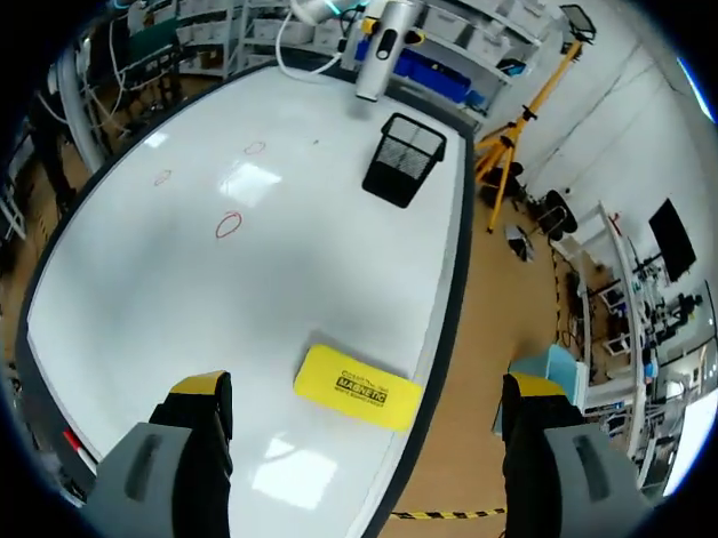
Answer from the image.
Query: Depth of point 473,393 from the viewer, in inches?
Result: 40.6 inches
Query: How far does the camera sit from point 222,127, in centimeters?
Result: 31.8 centimeters
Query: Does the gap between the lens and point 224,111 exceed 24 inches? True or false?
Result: False
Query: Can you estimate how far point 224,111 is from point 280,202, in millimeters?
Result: 288 millimeters
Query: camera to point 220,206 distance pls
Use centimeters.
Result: 25.4 centimeters
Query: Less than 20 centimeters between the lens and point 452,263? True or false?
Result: False
